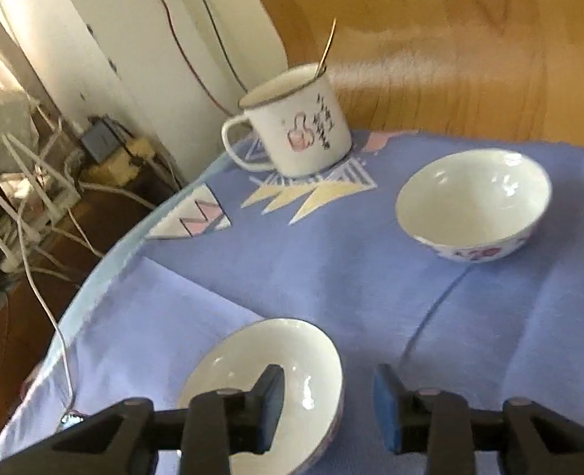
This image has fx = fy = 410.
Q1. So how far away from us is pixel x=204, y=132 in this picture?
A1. 0.629 meters.

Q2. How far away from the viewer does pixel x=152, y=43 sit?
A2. 0.542 meters.

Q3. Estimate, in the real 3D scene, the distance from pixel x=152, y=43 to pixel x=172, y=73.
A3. 0.058 meters.

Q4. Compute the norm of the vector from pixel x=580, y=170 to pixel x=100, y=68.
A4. 0.600 meters.

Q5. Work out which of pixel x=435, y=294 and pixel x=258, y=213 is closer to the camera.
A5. Pixel x=435, y=294.

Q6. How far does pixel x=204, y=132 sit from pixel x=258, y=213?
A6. 0.303 meters.

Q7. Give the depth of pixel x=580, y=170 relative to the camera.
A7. 0.244 meters.

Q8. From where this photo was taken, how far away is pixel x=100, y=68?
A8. 0.535 meters.

